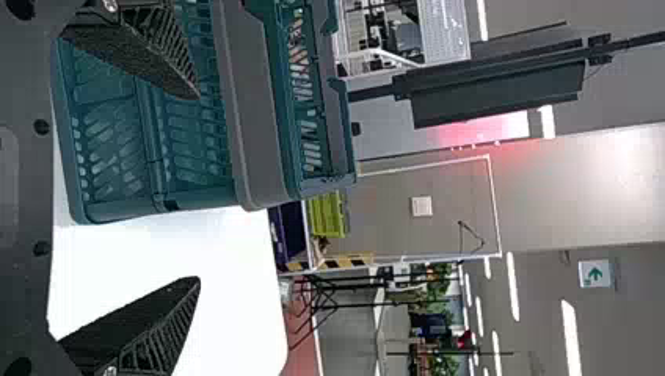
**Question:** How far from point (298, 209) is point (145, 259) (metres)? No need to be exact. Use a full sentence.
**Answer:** Point (145, 259) and point (298, 209) sit about 1.75 metres from each other.

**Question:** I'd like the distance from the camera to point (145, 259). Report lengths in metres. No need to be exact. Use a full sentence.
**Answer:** The depth of point (145, 259) is 0.42 metres.

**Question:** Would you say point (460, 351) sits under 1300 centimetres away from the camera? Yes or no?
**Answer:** Yes

